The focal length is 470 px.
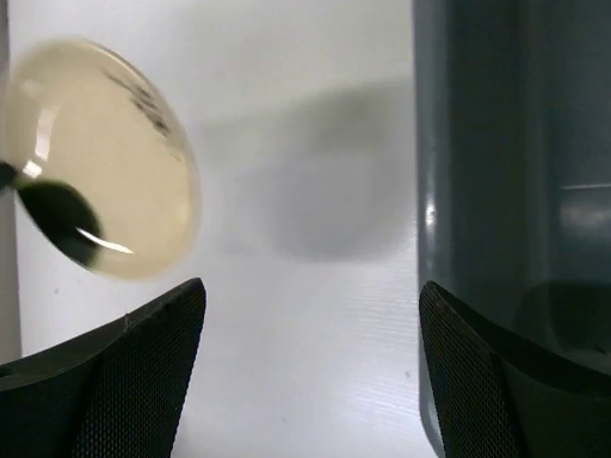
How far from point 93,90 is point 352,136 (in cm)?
20.8

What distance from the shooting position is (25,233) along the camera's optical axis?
2.498 ft

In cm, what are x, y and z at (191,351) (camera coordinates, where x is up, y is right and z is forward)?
(-3.6, -3.3, 13.8)

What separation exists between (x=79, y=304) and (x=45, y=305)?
0.315 feet

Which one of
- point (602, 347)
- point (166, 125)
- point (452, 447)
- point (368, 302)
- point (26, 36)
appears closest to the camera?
point (452, 447)

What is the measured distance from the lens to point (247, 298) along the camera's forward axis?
485mm

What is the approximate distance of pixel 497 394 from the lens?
0.08 metres

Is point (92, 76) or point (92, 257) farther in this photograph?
point (92, 257)

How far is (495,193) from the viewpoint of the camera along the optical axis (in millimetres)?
266

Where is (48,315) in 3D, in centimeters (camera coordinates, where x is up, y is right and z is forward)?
(-13.2, -39.2, 73.0)

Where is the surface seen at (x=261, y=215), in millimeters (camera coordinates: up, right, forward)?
(14, -43, 470)

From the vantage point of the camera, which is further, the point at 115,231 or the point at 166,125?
the point at 115,231

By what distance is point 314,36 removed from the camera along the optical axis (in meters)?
0.43

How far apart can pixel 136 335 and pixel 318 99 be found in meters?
0.36

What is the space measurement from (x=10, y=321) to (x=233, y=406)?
0.54 metres

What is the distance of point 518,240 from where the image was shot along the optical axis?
0.989 ft

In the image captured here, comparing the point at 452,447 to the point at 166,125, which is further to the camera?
the point at 166,125

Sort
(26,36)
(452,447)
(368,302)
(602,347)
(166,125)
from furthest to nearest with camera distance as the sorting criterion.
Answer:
(26,36) → (368,302) → (602,347) → (166,125) → (452,447)

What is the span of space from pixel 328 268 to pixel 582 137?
0.747ft

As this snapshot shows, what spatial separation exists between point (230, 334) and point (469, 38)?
0.38m

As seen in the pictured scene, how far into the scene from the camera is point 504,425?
7.4 cm

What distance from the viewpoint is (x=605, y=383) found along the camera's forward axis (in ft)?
0.22

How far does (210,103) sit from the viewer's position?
19.96 inches
